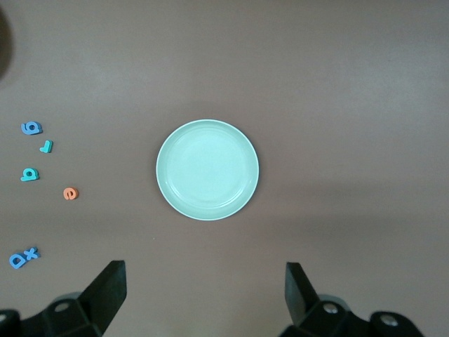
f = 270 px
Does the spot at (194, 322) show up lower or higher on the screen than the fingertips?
Lower
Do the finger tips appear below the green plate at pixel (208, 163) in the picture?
Yes
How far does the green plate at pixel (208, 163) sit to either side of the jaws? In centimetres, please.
Left by 2.2 cm
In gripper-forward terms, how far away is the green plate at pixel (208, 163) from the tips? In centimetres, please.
38.7 cm
